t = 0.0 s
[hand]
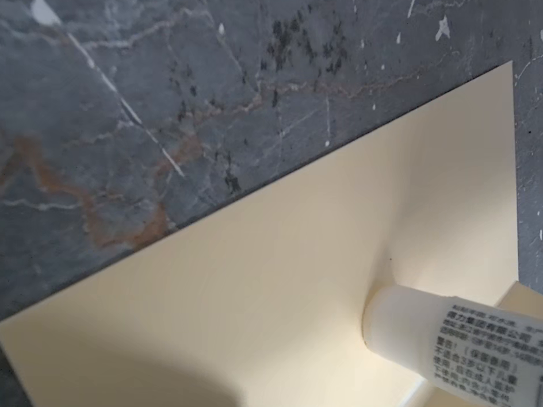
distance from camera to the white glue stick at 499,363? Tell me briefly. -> I'd estimate 0.096 m.
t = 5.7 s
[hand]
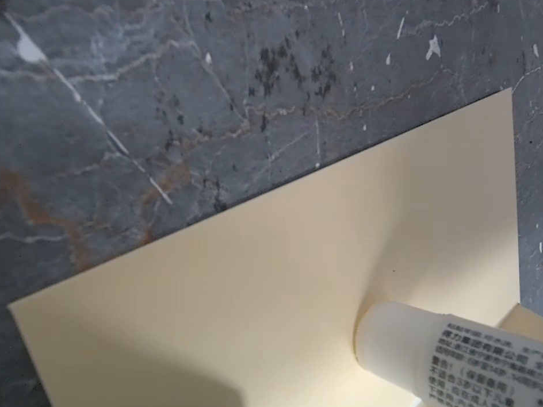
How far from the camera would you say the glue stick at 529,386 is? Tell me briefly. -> About 0.090 m from the camera.
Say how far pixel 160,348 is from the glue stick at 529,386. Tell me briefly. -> It comes to 0.084 m.
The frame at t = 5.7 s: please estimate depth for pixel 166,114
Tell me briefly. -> 0.082 m, roughly.
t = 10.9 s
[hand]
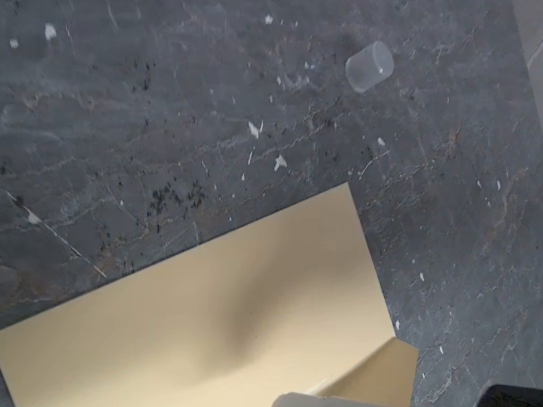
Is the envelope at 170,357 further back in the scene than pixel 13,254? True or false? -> true
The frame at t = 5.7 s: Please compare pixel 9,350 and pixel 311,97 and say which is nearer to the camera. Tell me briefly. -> I'd say pixel 9,350.
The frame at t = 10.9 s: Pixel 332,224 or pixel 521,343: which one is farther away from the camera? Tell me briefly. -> Pixel 521,343 is the more distant one.
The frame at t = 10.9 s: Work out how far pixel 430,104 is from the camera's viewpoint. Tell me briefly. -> Close to 0.377 m.
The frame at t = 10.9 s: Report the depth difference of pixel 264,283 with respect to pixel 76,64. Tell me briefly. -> It's 0.040 m farther away.
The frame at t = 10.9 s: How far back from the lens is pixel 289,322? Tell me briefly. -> Looks like 0.217 m.
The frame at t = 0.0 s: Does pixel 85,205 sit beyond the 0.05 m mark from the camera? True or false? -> true
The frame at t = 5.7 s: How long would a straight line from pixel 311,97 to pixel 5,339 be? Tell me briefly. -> About 0.090 m, straight-line.
